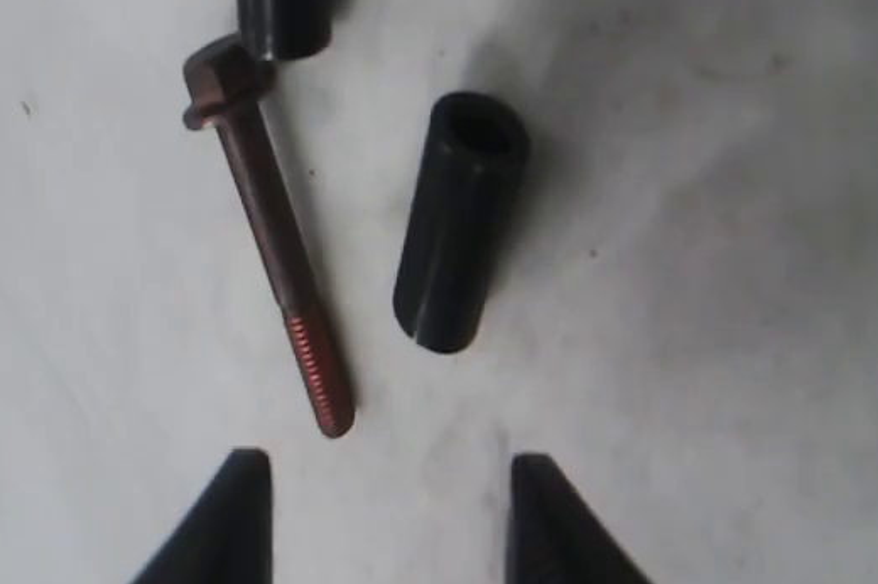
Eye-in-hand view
> Report the longest visible dimension of the sleeve. Reply in plain English.
It comes to about 43mm.
> narrower than 30mm, the sleeve? (Y/N)
Y
